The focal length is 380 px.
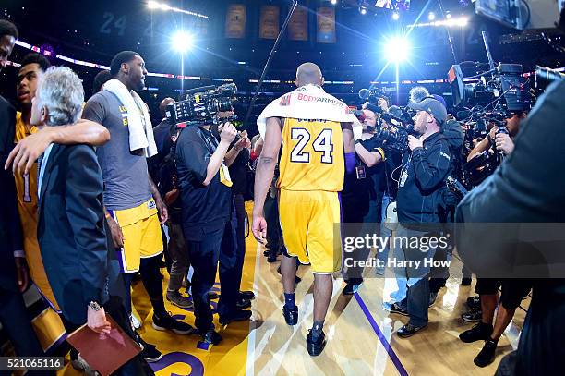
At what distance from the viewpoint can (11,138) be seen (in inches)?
83.8

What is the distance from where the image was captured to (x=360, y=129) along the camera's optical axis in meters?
3.51

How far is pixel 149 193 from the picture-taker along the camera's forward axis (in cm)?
290

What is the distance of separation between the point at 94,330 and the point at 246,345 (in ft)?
4.96

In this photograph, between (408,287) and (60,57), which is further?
(60,57)

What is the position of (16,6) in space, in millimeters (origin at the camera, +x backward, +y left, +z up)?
(-7352, 5129, 3484)

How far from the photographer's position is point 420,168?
3162 mm

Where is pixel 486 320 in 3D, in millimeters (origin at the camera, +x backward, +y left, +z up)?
(-3051, -1634, -1055)

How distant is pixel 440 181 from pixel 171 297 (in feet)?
9.08

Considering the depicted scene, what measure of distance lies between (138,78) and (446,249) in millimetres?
3112

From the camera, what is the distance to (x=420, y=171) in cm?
316

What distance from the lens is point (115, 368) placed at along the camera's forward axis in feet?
5.97

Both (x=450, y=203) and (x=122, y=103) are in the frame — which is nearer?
(x=122, y=103)

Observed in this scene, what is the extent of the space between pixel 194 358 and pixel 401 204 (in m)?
2.15

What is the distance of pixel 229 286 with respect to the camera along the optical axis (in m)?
3.39

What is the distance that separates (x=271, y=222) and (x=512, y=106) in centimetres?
323

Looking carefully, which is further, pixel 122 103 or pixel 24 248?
pixel 122 103

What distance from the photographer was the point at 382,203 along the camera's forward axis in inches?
196

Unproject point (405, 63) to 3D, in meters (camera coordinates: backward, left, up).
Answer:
(-19.66, -6.35, 6.42)

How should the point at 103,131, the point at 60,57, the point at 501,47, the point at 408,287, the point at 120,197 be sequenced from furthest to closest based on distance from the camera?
the point at 501,47
the point at 60,57
the point at 408,287
the point at 120,197
the point at 103,131

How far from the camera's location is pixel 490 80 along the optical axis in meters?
3.16

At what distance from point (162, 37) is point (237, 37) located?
10.1ft

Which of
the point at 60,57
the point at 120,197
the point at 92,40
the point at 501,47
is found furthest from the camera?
the point at 501,47
